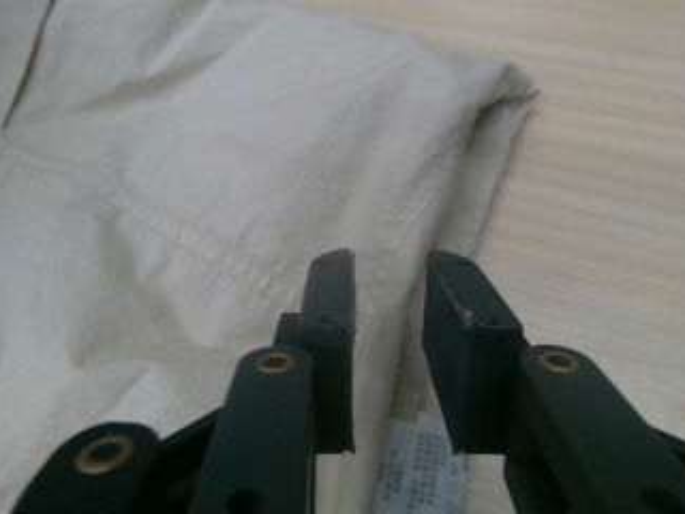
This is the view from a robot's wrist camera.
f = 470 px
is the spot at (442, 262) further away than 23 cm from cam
no
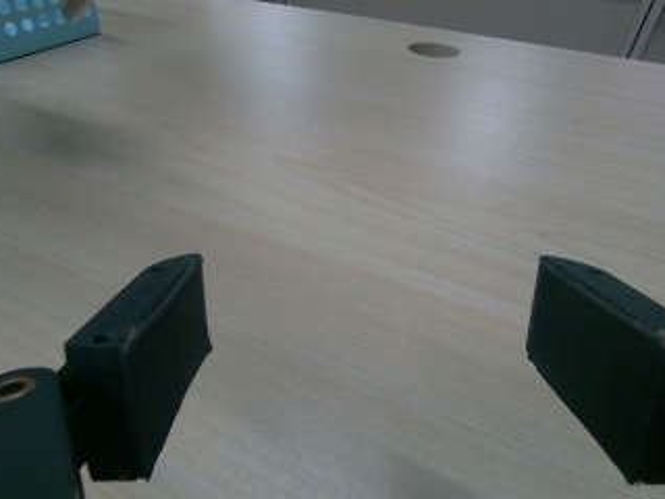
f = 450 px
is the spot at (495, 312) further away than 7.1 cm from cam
yes
